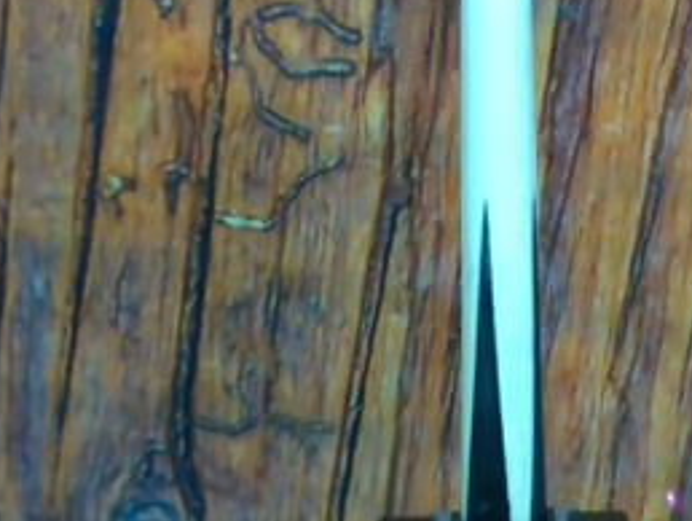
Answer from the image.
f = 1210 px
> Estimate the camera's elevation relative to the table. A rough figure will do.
11 inches.
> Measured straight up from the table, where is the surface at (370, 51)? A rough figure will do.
0 inches.
